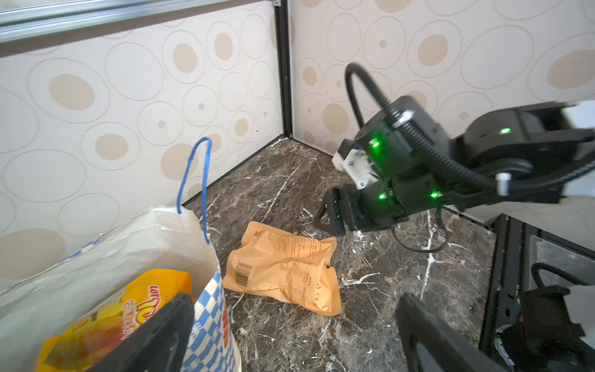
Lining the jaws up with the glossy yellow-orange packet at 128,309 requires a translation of 0.197 meters to the left and 0.147 meters down.
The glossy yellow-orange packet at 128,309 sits 0.249 meters from the camera.
